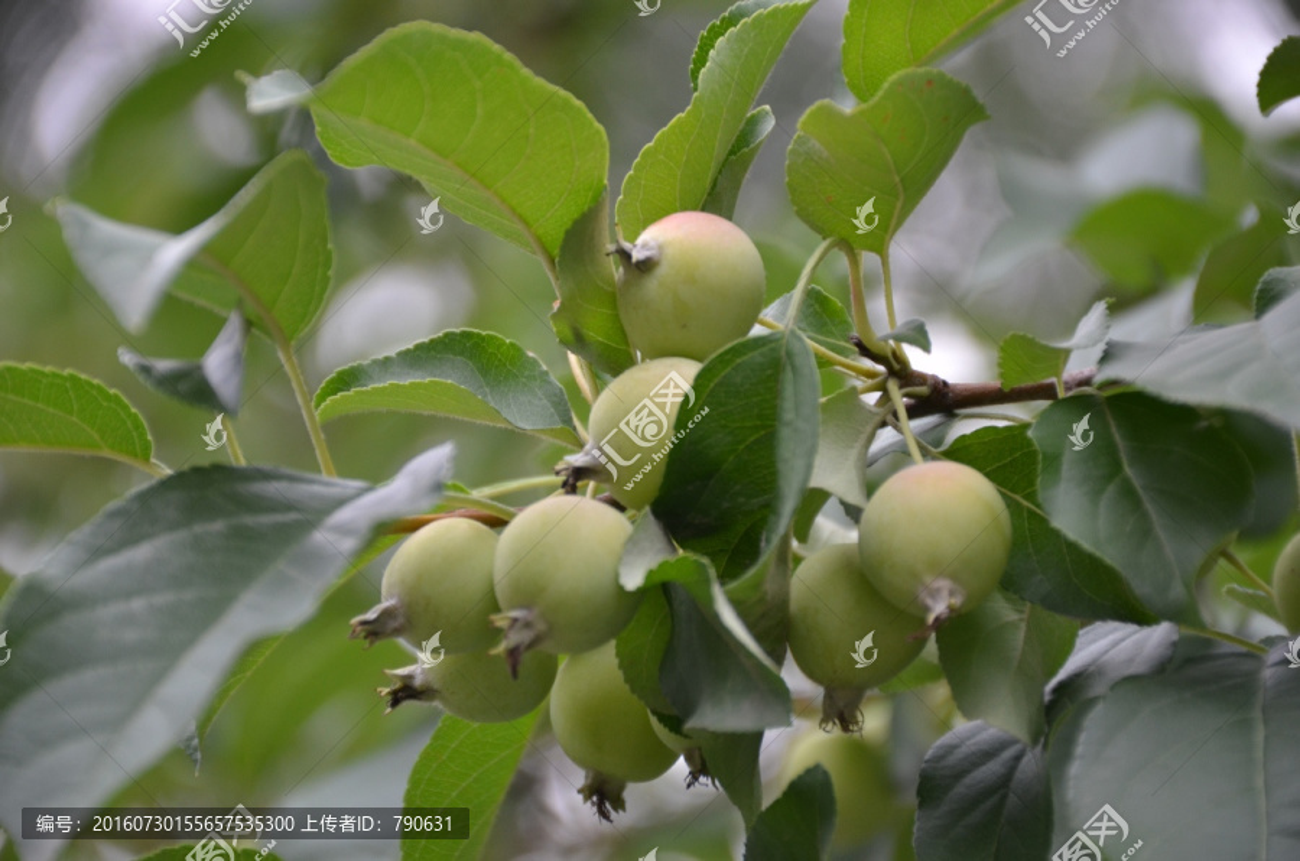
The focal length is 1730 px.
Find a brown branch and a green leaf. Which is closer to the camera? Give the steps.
Brown branch: at (982, 392), depth: about 33.3 cm
Green leaf: at (467, 132), depth: about 29.5 cm
Compare the depths: 29.5 < 33.3
Answer: green leaf
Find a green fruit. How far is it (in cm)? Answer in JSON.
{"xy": [847, 624], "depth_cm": 28.8}
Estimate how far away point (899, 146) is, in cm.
29.9
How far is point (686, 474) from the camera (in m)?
0.287
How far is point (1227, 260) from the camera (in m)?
0.406
